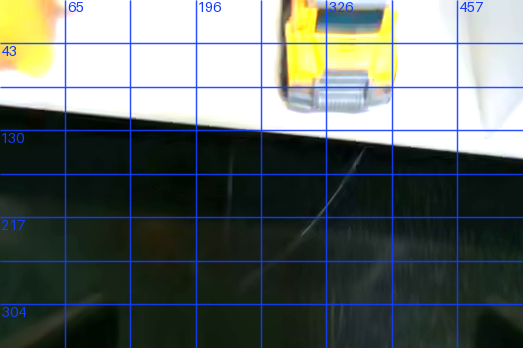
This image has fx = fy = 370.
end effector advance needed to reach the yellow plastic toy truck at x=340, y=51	121 mm
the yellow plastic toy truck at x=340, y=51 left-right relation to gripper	right
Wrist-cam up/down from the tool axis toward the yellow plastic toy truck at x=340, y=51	up
